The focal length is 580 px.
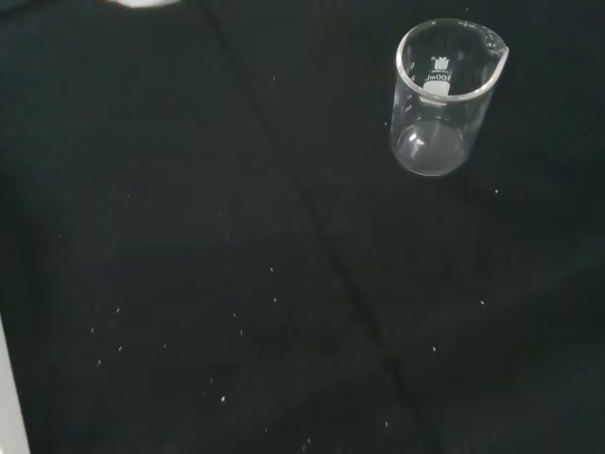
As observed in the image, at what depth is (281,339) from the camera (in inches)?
12.80

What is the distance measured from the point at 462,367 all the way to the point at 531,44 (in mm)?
233

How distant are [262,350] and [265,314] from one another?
0.068 feet

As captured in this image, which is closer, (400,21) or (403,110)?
(403,110)

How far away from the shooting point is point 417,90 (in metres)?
0.30

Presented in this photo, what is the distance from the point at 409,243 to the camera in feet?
1.13

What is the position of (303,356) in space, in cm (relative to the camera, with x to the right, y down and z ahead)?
(-0.1, 7.1, 32.0)

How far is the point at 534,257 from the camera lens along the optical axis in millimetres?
336

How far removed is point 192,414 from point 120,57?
0.26 meters

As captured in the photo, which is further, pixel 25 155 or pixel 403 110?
pixel 25 155

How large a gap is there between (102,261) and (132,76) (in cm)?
14.3

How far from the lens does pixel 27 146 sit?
0.39m

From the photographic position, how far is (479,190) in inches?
14.05

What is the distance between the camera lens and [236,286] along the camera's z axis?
0.34 metres

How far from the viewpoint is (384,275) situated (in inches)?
13.27

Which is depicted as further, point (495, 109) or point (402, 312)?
point (495, 109)

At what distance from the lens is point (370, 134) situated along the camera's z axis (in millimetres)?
380

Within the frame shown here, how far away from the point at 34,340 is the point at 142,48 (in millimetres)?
219

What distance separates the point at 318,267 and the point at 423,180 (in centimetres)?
8.7

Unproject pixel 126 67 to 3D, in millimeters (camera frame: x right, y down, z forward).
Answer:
(-129, -115, 418)

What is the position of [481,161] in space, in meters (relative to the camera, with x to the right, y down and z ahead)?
(0.111, -0.042, 0.366)
